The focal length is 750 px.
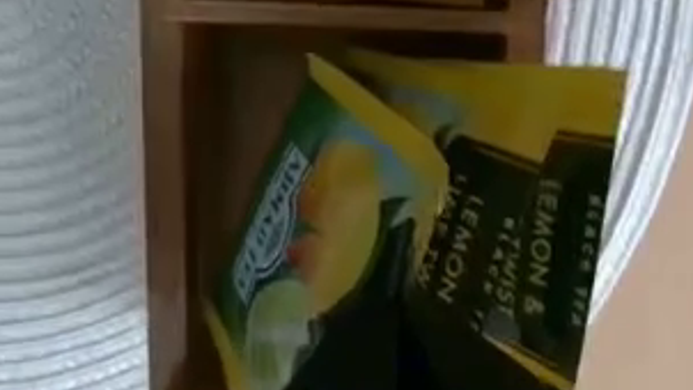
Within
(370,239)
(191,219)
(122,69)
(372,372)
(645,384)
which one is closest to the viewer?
(372,372)

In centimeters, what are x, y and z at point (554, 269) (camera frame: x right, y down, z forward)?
(3.7, 1.3, 13.2)

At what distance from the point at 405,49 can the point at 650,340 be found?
12.5cm

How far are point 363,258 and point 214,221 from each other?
0.135 ft

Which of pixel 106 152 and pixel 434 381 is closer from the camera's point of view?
pixel 434 381

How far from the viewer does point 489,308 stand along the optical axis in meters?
0.138

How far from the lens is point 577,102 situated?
0.128 metres

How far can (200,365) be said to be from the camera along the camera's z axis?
0.147m

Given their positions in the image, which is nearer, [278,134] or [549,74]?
[549,74]

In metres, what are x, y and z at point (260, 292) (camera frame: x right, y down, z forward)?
(-0.016, 0.018, 0.141)

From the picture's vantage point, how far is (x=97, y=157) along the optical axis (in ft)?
0.630

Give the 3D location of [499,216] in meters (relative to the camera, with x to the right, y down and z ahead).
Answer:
(0.028, 0.004, 0.135)

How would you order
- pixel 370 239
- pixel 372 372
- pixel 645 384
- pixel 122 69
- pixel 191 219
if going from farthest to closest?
pixel 645 384 → pixel 122 69 → pixel 191 219 → pixel 370 239 → pixel 372 372

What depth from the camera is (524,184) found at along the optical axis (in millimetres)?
133

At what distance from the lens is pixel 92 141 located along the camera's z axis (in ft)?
0.627

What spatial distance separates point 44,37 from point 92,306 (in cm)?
7.1

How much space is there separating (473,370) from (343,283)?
2.07 inches

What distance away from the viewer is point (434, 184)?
12.8 centimetres

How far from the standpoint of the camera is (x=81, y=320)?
0.200m

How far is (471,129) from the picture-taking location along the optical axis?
0.137 m

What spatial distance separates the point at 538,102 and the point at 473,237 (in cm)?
2.7

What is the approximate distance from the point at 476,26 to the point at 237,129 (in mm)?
54

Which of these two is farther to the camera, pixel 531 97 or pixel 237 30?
pixel 237 30
